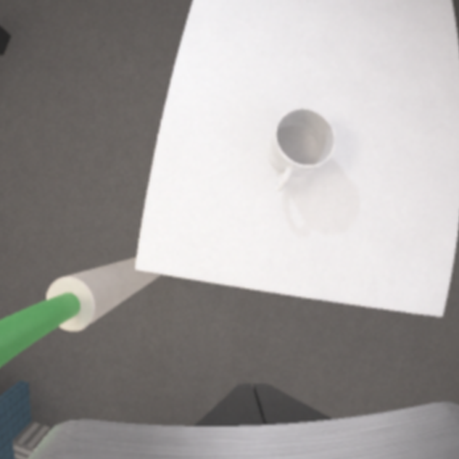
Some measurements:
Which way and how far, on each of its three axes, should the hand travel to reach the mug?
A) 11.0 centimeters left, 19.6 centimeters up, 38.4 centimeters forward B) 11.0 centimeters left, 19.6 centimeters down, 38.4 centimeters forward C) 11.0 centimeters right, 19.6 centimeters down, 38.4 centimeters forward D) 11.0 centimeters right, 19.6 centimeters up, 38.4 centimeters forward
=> D)
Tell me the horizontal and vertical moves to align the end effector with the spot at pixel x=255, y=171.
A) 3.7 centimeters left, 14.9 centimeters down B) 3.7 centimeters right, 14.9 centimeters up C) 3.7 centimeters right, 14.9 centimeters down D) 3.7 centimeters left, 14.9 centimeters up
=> B)
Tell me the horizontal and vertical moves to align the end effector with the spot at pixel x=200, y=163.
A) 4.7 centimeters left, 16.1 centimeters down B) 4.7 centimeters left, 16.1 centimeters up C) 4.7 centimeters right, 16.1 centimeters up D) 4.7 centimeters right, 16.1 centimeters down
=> B)
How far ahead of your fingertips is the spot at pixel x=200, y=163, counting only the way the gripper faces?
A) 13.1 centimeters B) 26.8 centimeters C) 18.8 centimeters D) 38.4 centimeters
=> D)
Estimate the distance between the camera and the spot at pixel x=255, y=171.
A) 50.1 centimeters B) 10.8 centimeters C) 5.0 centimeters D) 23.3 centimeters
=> A)
